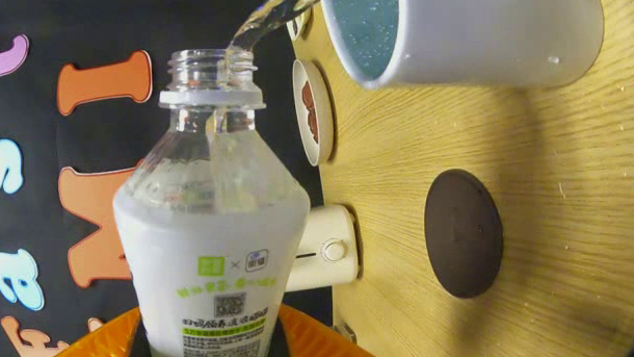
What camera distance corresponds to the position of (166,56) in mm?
731

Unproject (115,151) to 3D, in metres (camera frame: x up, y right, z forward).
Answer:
(0.073, -0.474, 0.707)

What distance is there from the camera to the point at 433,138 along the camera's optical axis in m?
0.244

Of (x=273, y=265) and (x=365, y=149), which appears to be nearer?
(x=273, y=265)

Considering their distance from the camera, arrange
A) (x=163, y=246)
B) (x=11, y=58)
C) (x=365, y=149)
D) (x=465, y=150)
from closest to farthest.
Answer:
1. (x=163, y=246)
2. (x=465, y=150)
3. (x=365, y=149)
4. (x=11, y=58)

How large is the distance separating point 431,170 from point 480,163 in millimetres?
64

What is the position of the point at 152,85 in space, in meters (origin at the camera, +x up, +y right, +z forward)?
(0.259, -0.386, 0.722)

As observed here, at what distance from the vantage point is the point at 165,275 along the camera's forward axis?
80 mm

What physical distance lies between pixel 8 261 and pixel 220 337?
107.2cm

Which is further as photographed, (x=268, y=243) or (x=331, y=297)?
(x=331, y=297)

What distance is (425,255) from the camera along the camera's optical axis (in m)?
0.273

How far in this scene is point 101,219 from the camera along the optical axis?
693 mm

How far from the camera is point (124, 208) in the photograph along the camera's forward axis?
0.078 metres

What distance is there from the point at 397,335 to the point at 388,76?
1.094 ft

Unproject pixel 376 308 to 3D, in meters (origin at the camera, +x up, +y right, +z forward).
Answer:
(-0.183, 0.085, 0.399)

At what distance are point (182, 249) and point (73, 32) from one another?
104.4 centimetres

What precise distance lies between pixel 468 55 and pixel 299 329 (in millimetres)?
119

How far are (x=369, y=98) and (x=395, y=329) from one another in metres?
0.282

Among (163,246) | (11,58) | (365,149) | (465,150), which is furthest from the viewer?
(11,58)

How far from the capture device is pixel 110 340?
94mm

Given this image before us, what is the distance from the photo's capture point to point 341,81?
433 millimetres

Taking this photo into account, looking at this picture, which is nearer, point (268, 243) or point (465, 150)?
point (268, 243)

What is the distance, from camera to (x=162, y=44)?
2.401ft
